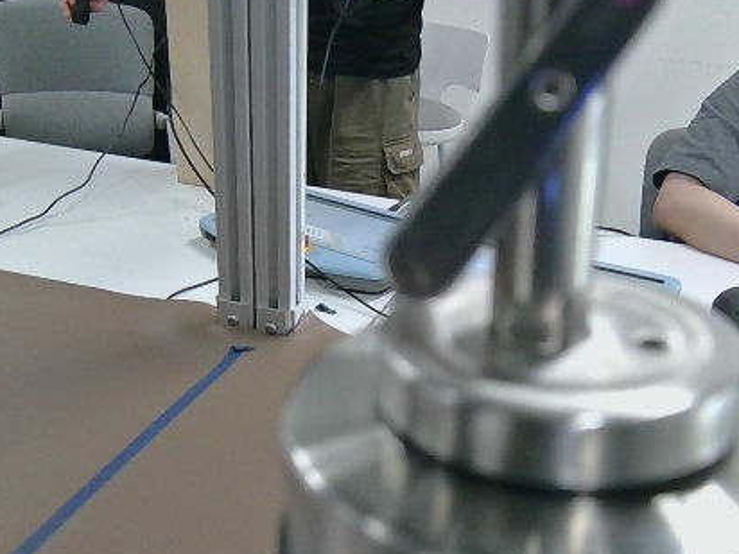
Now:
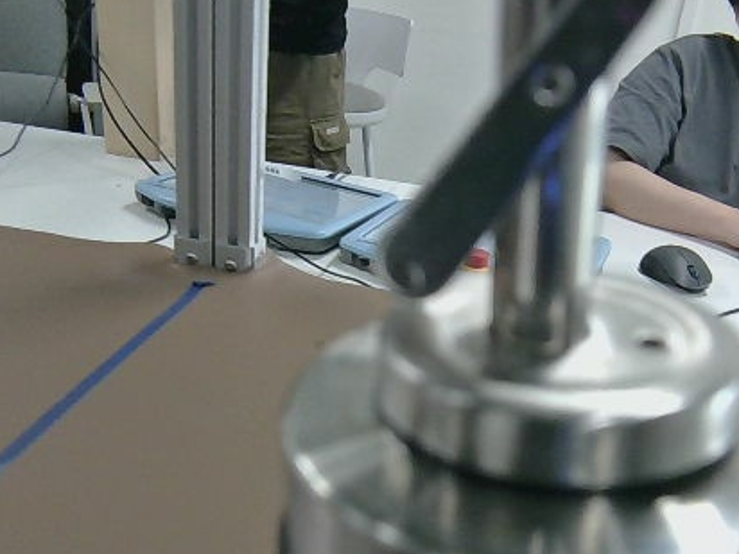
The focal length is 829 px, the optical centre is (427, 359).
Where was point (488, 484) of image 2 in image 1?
moved
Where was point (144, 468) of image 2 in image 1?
out of view
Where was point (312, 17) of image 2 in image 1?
[383, 40]
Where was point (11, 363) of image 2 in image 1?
[44, 440]
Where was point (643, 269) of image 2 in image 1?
[715, 312]
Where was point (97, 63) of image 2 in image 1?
[170, 95]
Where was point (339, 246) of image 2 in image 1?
hidden
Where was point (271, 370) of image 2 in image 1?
hidden
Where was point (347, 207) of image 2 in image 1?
hidden
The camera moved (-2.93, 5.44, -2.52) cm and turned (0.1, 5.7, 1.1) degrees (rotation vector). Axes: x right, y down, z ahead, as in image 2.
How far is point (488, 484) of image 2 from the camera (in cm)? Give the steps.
Match in image 1: it moved, so can't triangulate
Estimated depth ≈ 15.4 cm
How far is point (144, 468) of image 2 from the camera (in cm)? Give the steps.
Match in image 1: out of view, so can't triangulate
Estimated depth ≈ 43.4 cm
